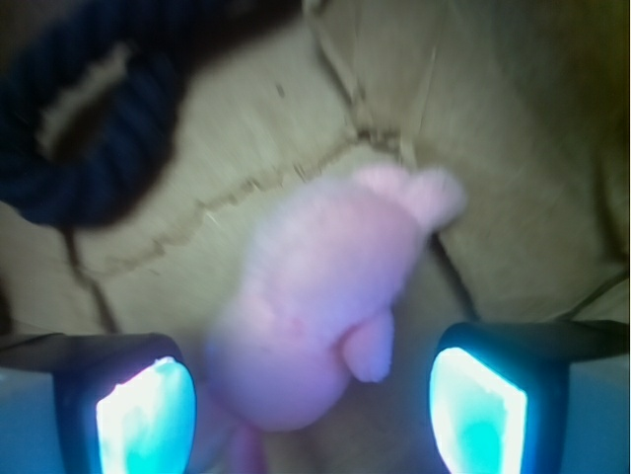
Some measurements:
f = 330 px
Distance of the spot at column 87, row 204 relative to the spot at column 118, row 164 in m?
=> 0.015
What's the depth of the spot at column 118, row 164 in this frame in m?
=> 0.092
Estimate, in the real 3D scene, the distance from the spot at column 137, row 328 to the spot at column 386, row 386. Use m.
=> 0.081
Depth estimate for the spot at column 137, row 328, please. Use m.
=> 0.101
